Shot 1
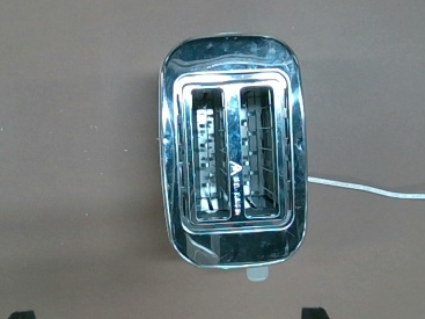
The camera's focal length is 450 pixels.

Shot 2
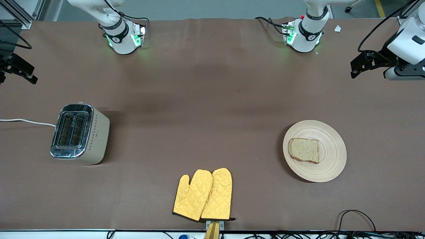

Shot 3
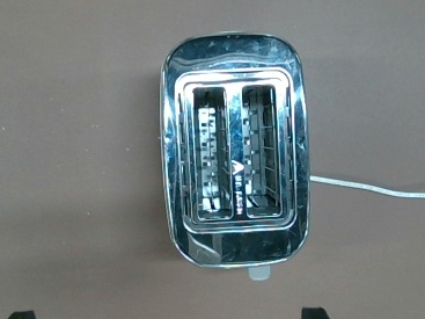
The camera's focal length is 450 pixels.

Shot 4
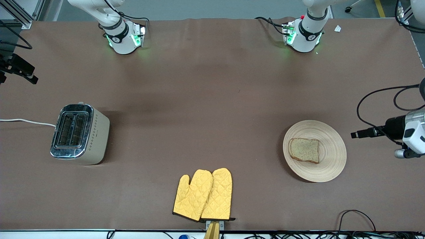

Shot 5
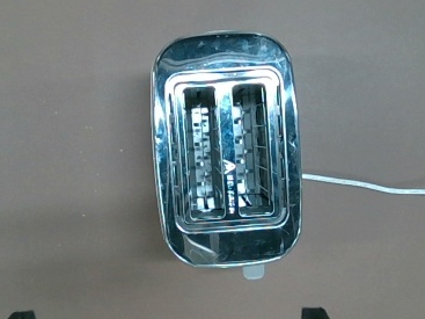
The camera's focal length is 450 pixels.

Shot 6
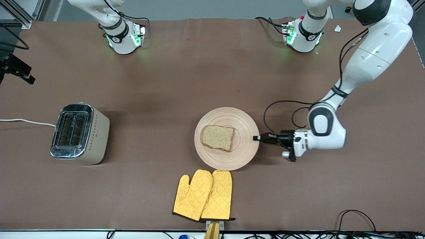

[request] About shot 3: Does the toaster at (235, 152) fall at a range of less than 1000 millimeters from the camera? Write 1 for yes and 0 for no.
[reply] 1
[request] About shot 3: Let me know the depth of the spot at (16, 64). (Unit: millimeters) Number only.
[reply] 631
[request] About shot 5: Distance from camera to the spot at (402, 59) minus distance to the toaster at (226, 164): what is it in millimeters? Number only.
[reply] 185
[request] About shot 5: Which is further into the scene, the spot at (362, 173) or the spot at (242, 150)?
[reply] spot at (362, 173)
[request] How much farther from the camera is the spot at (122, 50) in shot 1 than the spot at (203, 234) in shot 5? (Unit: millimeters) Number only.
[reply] 166
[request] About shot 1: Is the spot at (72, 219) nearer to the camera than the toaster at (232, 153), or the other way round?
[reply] toaster at (232, 153)
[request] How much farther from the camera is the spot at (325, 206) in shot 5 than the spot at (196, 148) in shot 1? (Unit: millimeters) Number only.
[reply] 182
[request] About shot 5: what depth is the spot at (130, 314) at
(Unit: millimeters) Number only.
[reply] 663
